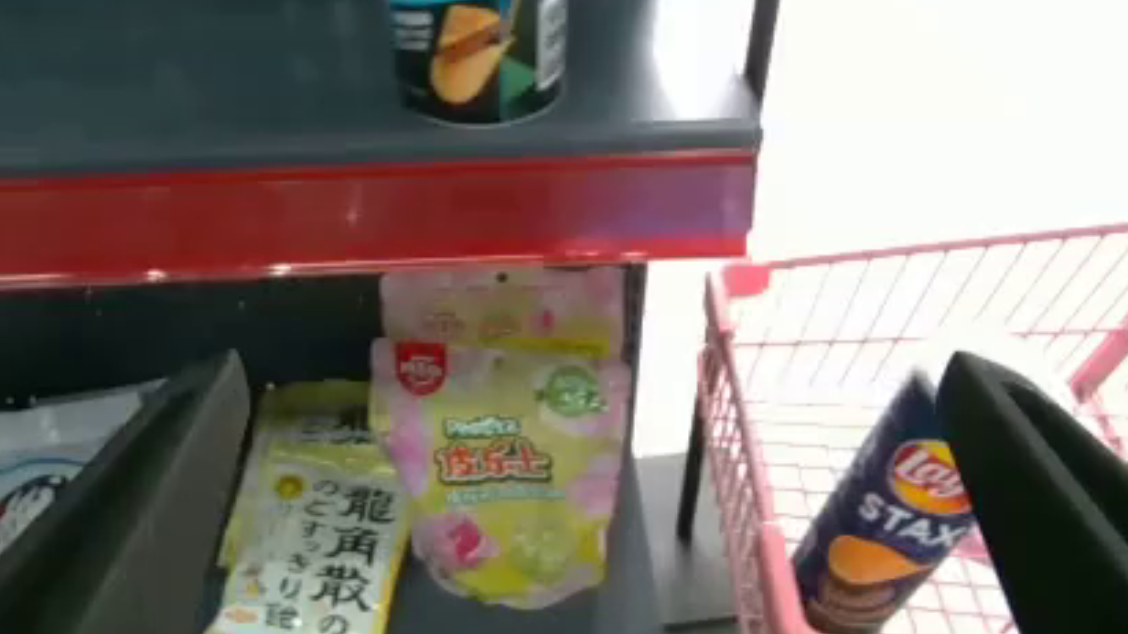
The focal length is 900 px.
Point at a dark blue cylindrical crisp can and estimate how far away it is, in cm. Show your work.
Position in the image: (893, 514)
Endpoints: (840, 482), (949, 552)
Size in pixels = √((949 - 840)² + (552 - 482)²) = 130 px
Actual size ≈ 6.3 cm
Depth = focal length × actual size / size in pixels = 900 × 6.3 / 130 = 43.6 cm
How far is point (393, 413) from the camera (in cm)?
60.3
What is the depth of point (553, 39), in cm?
32.8
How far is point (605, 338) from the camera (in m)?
0.65
